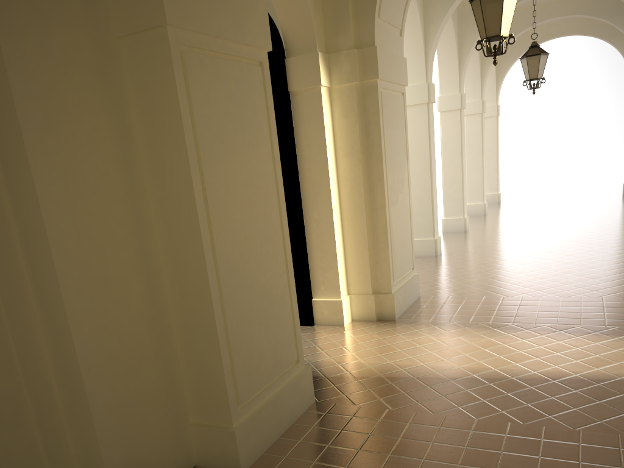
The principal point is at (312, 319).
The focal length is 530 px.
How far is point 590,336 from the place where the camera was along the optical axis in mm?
6922

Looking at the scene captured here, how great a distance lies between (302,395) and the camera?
5672mm

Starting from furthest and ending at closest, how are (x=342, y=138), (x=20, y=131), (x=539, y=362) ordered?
(x=342, y=138) > (x=539, y=362) > (x=20, y=131)

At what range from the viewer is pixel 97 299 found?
383 centimetres

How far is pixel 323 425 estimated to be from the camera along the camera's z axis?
5377 mm

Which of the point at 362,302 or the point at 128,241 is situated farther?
the point at 362,302

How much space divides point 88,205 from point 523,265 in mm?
9614

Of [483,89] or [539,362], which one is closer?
[539,362]

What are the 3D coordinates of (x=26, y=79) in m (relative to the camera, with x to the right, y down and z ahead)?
(-1.76, -1.48, 3.30)

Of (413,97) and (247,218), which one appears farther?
(413,97)

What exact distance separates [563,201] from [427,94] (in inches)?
457

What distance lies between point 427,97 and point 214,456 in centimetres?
1034

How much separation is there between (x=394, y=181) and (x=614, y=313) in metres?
3.77

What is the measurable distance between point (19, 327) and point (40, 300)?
0.74 ft

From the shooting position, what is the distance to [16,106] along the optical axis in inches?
128

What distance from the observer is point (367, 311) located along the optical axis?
8.59 meters

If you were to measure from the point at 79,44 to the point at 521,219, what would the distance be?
53.9 ft

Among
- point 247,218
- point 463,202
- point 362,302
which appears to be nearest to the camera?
point 247,218

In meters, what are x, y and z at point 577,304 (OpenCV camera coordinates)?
(4.10, -0.22, 8.25)

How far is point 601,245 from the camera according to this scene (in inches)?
485

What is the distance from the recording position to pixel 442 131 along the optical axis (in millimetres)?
15920

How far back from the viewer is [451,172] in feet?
53.0

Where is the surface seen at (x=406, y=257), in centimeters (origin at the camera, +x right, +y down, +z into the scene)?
(160, -105, 908)
